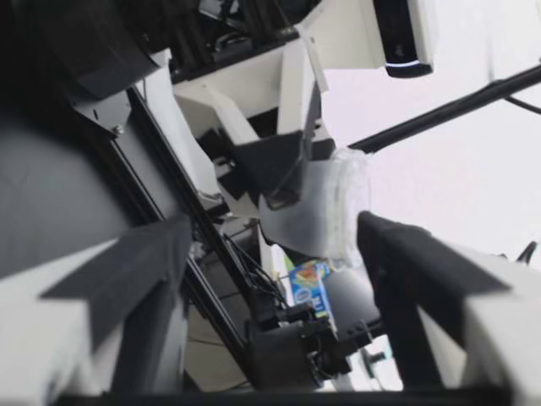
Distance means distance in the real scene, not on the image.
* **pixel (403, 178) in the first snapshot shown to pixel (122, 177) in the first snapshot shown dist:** 115.1 cm.
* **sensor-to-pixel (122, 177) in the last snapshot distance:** 56.6 cm.
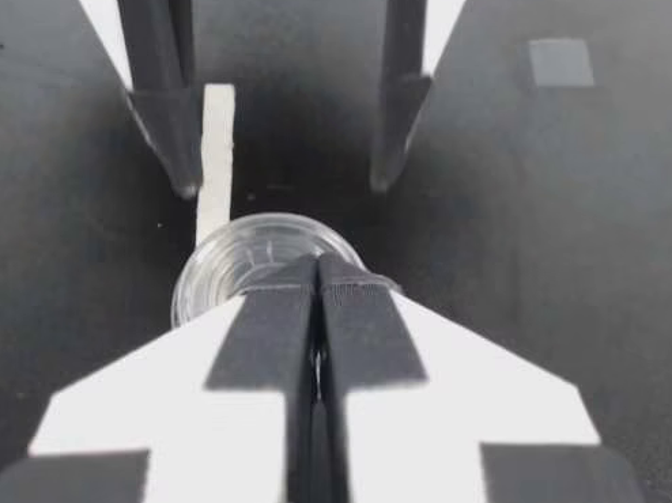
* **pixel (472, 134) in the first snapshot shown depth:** 149.4 cm.
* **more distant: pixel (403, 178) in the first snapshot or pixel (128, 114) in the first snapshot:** Pixel (403, 178) in the first snapshot.
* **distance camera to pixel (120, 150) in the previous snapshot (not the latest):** 56.1 cm.
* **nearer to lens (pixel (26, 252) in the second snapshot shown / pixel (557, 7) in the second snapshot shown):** Pixel (26, 252) in the second snapshot shown.
